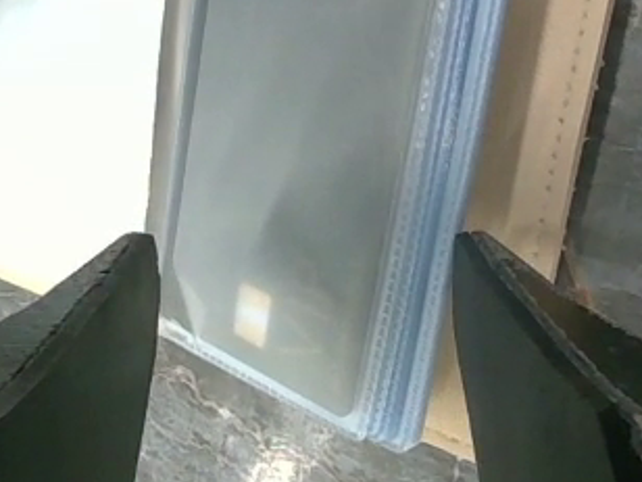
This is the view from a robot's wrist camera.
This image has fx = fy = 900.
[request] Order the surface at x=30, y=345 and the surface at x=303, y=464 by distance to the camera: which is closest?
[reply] the surface at x=30, y=345
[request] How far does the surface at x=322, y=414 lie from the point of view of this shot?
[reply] 18.1 cm
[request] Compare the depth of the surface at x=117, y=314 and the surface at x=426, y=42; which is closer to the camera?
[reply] the surface at x=117, y=314
